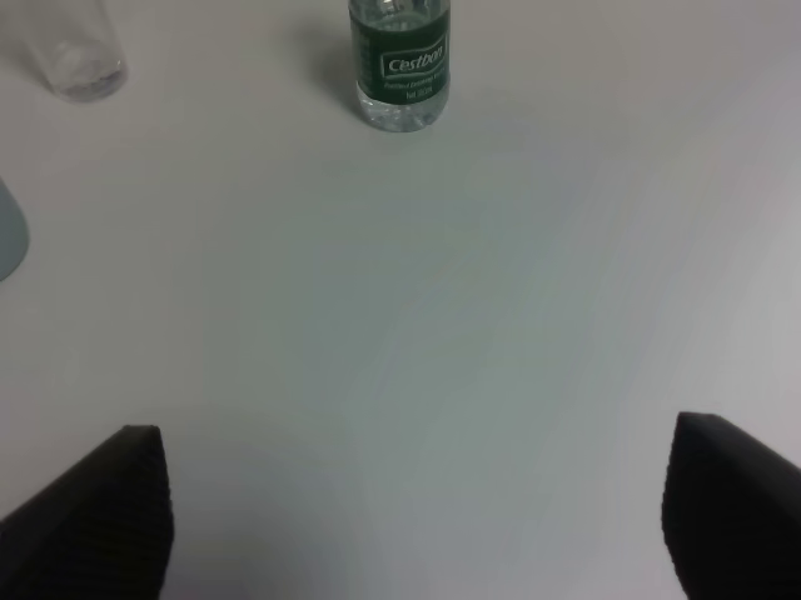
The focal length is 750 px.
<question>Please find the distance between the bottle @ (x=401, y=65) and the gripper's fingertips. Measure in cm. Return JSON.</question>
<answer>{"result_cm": 36.8}</answer>
